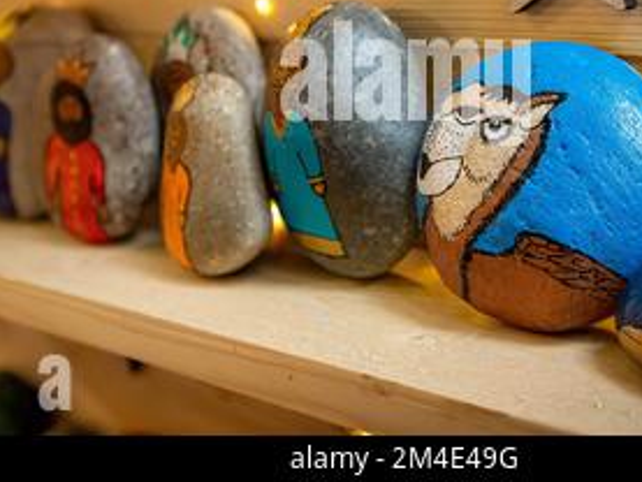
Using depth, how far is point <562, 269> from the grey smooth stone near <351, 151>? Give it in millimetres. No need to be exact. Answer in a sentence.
The distance is about 77 millimeters.
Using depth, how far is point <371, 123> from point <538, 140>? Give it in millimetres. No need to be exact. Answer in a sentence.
The distance is about 59 millimeters.
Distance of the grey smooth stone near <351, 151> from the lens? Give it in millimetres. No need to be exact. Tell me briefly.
About 481 millimeters.
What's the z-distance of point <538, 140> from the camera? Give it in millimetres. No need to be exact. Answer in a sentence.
It's roughly 444 millimeters from the lens.
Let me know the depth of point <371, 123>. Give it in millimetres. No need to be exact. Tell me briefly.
Roughly 482 millimeters.
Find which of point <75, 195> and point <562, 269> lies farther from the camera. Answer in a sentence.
Point <75, 195> is further.
